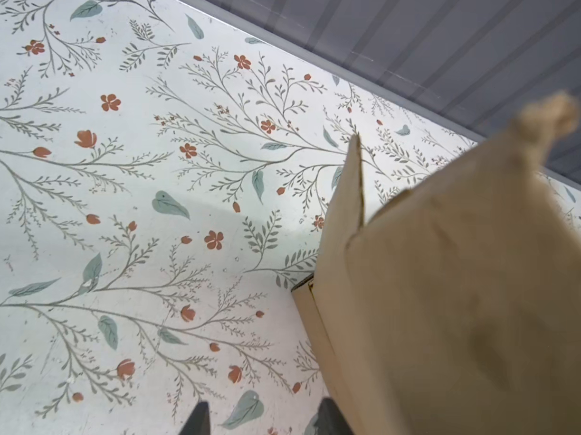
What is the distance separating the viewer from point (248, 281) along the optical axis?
0.265m

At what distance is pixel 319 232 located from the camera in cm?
31.5

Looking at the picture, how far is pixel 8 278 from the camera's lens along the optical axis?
193mm

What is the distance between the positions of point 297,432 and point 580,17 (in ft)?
1.609

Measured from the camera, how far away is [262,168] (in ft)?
1.027

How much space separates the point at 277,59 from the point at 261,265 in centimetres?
22.9

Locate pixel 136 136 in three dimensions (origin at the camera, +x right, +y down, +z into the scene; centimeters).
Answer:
(-13.2, -6.4, 26.7)

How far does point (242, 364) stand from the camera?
0.784 feet

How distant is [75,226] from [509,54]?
50.5 centimetres

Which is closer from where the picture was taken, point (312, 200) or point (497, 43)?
point (312, 200)

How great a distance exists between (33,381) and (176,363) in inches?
3.41

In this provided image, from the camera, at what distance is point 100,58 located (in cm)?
27.8

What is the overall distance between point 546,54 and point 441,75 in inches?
4.34

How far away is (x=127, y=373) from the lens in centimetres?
20.3

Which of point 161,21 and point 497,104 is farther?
point 497,104

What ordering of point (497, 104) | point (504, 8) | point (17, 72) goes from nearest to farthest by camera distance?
point (17, 72), point (504, 8), point (497, 104)

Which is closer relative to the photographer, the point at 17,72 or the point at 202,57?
the point at 17,72

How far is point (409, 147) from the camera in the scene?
0.421 metres

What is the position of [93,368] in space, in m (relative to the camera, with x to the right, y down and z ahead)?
(-0.131, 0.093, 0.196)

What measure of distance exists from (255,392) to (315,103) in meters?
0.287

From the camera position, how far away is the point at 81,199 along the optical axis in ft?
0.753

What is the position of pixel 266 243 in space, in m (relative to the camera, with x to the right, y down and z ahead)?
(-0.023, 0.022, 0.286)

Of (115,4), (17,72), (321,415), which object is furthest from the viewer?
(115,4)
